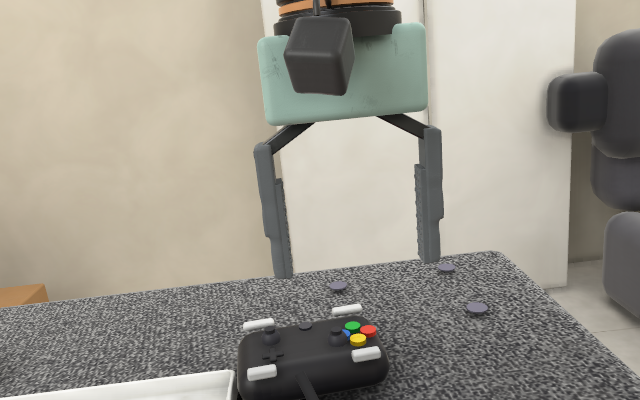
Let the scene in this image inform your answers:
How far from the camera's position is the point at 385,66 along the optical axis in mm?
262

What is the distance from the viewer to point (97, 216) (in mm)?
2262

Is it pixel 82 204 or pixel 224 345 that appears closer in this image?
pixel 224 345

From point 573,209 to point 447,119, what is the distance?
0.871 metres

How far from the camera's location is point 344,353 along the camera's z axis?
544 mm

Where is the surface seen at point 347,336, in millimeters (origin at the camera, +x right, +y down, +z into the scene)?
(31, 152, 564)

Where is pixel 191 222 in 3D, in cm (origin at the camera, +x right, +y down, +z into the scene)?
(-58.3, 10.2, 229.3)

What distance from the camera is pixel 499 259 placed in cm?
85.0

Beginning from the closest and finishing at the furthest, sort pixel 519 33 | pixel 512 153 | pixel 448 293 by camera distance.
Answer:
1. pixel 448 293
2. pixel 519 33
3. pixel 512 153

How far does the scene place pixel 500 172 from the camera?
2.060 meters

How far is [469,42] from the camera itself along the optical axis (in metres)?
1.918

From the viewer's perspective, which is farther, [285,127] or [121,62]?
[121,62]

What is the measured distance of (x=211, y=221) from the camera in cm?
229.7

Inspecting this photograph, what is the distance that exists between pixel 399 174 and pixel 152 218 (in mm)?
1117

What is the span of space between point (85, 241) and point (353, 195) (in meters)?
1.238

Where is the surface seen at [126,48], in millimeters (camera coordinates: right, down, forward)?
(-797, -624, 2082)

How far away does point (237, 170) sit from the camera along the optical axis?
2.242 meters

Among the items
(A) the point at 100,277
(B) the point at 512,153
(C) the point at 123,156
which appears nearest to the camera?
(B) the point at 512,153

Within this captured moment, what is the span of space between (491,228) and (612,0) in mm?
1093

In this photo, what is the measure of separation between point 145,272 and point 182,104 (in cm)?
79.9

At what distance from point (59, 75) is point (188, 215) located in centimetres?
78.4

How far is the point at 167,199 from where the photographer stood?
88.93 inches

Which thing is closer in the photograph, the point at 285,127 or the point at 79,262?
the point at 285,127
